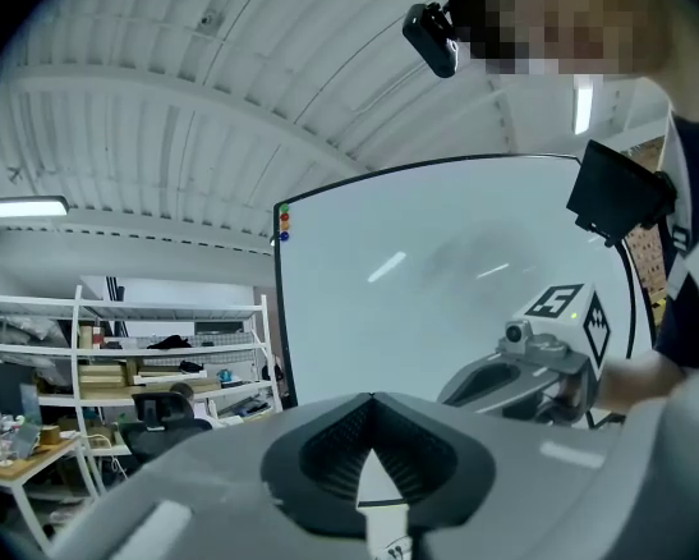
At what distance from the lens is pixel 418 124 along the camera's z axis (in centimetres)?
131.0

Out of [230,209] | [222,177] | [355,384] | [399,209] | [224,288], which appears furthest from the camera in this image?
[224,288]

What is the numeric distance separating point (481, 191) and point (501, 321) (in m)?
0.357

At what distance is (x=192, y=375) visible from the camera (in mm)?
1326

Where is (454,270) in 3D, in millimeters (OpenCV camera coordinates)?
(244, -25, 414)

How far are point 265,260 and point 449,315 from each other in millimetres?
2901

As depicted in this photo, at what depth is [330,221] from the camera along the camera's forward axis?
0.526m

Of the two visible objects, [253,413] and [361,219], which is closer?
[361,219]

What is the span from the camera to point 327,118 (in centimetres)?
121.8

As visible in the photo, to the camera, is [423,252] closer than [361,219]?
Yes

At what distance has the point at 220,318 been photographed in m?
2.116

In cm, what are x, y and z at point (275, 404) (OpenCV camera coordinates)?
(-76.9, 124.5, 167.6)

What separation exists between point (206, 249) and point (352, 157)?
7.052ft

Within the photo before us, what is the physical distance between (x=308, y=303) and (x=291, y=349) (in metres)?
0.122

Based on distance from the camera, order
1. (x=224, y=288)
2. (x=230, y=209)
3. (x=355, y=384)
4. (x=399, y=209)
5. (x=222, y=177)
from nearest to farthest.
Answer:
(x=355, y=384), (x=399, y=209), (x=222, y=177), (x=230, y=209), (x=224, y=288)

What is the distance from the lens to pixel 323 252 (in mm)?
504

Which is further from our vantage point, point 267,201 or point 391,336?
point 267,201

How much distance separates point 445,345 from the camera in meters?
0.377

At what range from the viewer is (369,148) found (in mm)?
1529

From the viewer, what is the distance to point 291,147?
1.242m

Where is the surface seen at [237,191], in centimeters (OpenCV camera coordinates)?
(-108.4, -86.1, 166.1)

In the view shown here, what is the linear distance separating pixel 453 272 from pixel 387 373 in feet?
0.907

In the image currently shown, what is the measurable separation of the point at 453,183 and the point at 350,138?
1330 mm
